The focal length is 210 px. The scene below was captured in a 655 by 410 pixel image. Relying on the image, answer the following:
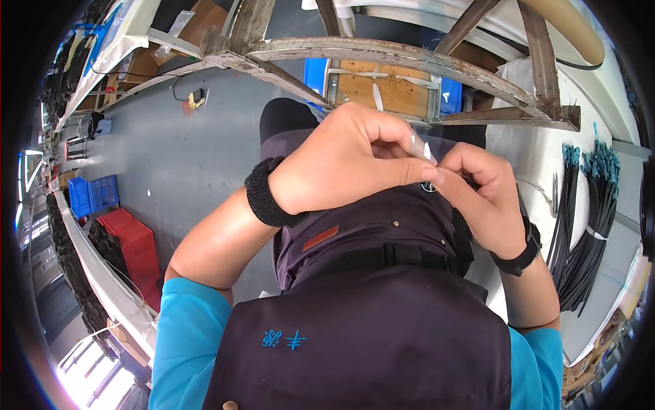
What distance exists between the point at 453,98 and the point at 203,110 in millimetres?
1314

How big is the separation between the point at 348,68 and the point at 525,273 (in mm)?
642

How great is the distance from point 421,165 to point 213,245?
0.195 metres

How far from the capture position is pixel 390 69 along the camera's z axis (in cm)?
52.0

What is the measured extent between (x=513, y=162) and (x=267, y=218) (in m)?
0.541

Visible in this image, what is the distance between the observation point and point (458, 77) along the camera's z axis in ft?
0.391

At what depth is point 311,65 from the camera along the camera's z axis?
1.835ft

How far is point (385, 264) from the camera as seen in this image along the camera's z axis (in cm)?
24.3

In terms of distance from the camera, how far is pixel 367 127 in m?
0.136

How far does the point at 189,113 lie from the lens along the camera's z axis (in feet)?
3.315

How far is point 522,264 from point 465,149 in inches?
5.07

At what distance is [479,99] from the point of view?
2.314 feet

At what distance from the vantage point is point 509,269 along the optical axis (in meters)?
0.153

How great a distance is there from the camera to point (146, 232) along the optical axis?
127.0cm

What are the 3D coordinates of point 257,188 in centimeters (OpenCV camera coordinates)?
(-6.1, -1.5, 14.9)

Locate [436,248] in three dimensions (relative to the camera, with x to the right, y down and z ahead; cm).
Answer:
(14.3, 5.7, 27.7)

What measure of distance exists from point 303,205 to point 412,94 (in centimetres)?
56.4

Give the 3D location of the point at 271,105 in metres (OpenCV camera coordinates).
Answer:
(-0.169, -0.261, 0.469)
